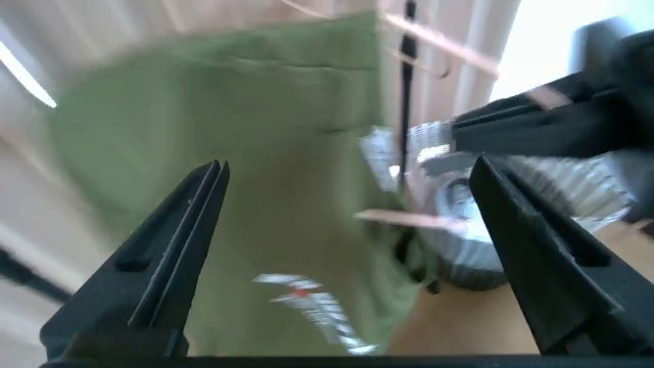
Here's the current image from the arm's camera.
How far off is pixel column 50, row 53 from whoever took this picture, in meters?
Maybe 0.574 m.
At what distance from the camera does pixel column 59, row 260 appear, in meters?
I'd say 0.821 m.
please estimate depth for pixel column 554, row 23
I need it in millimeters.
Roughly 1179 mm.
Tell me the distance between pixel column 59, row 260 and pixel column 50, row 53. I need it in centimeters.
51.9 cm
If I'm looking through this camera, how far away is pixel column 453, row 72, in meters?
Looks like 1.216 m.
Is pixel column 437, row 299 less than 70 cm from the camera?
No
